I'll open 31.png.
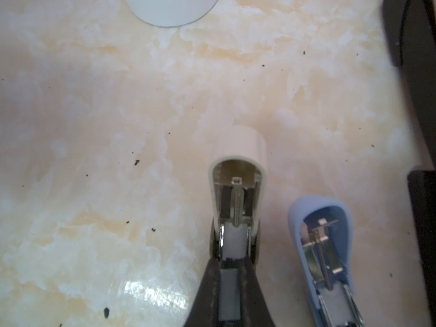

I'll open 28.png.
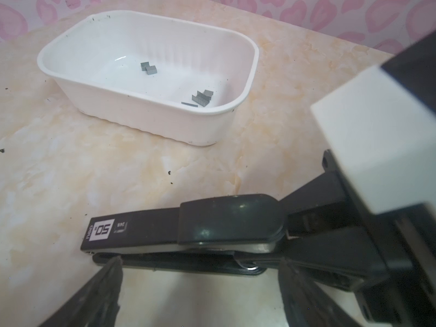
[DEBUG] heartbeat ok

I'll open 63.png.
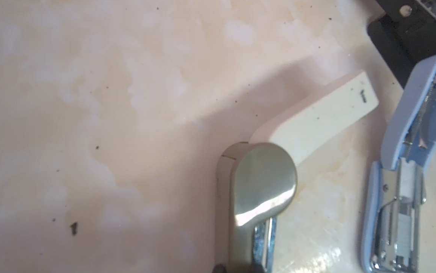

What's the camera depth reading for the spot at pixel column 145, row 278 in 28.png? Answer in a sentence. Measured from the camera, the spot at pixel column 145, row 278 in 28.png is 5.8 inches away.
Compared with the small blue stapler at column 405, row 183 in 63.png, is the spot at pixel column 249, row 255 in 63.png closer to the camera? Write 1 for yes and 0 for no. 1
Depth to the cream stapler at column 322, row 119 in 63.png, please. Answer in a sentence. As far as I can tell, the cream stapler at column 322, row 119 in 63.png is 3.9 inches from the camera.
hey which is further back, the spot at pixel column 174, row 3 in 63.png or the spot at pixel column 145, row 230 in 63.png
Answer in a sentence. In terms of distance to the camera, between the spot at pixel column 174, row 3 in 63.png and the spot at pixel column 145, row 230 in 63.png the larger belongs to the spot at pixel column 174, row 3 in 63.png.
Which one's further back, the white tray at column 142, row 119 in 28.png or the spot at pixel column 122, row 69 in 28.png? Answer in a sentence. Seen from the camera, of the white tray at column 142, row 119 in 28.png and the spot at pixel column 122, row 69 in 28.png the further one is the spot at pixel column 122, row 69 in 28.png.
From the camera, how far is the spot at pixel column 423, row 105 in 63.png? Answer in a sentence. The image puts the spot at pixel column 423, row 105 in 63.png at a depth of 4.9 inches.
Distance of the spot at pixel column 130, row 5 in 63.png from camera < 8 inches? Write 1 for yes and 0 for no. 1
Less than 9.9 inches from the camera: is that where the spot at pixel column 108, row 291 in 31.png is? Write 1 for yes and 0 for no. 1
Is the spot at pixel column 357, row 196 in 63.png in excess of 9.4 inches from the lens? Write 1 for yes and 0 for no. 0
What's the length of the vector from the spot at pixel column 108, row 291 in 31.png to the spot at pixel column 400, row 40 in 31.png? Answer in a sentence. The straight-line distance between the spot at pixel column 108, row 291 in 31.png and the spot at pixel column 400, row 40 in 31.png is 10.2 inches.
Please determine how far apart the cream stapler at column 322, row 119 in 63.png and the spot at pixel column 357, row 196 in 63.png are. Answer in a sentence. In the real scene, the cream stapler at column 322, row 119 in 63.png and the spot at pixel column 357, row 196 in 63.png are separated by 2.5 inches, point to point.
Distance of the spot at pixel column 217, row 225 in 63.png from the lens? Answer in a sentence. From where the picture was taken, the spot at pixel column 217, row 225 in 63.png is about 4.3 inches away.
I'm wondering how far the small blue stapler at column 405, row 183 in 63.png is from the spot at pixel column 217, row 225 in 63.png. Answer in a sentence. From the spot at pixel column 217, row 225 in 63.png to the small blue stapler at column 405, row 183 in 63.png it is 4.0 inches.
